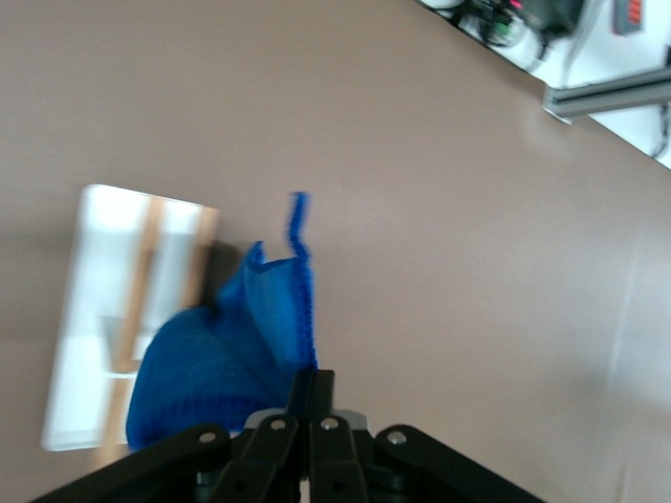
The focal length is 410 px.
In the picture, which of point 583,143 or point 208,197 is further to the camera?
point 583,143

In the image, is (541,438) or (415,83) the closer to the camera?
(415,83)

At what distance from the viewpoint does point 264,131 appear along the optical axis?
43.7 cm

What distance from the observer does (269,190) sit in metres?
0.45

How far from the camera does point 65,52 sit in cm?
33.5

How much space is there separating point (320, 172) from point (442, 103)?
8.95 inches

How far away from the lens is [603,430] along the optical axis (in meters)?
1.00

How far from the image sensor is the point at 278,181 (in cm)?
45.2

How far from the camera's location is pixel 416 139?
556 mm

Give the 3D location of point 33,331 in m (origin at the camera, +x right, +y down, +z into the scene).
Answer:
(-0.261, 0.065, 0.344)

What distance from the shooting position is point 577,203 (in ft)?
2.64

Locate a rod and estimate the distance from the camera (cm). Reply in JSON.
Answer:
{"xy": [136, 304], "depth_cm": 38.1}

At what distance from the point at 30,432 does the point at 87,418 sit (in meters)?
0.04

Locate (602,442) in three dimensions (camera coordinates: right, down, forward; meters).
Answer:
(0.658, 0.467, 1.006)

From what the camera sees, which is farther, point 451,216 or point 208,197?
point 451,216

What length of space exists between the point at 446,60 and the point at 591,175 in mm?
460

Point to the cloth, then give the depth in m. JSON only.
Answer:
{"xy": [210, 367], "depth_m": 0.177}

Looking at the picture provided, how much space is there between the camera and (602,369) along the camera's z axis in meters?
0.96

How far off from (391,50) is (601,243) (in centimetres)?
66.6
